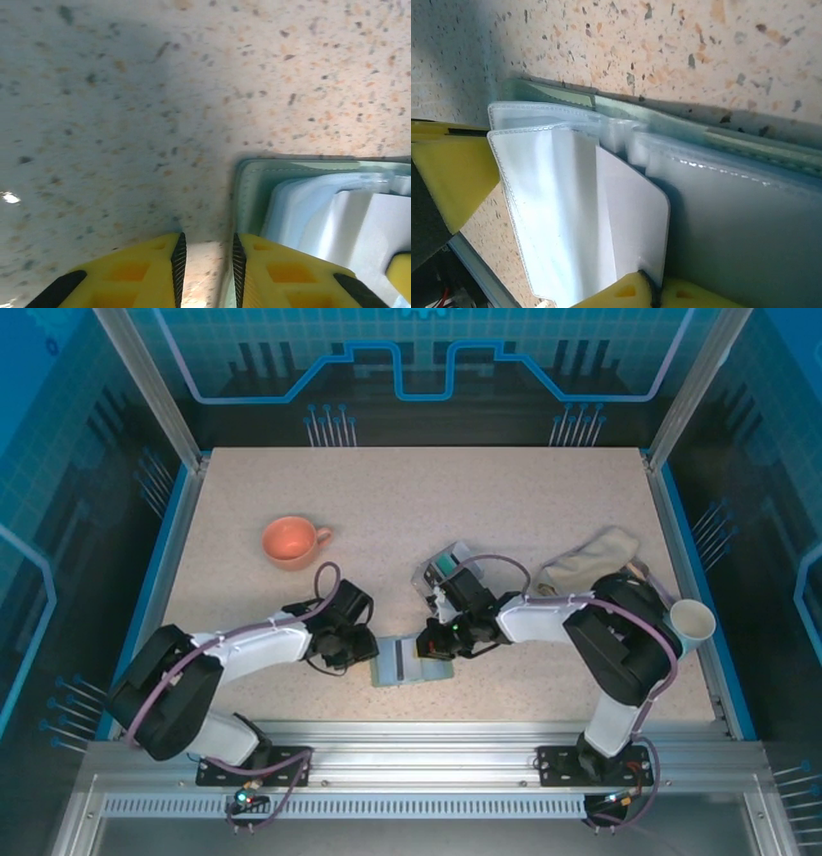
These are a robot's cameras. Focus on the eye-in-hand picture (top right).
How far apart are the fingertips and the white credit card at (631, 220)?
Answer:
2.2 centimetres in a straight line.
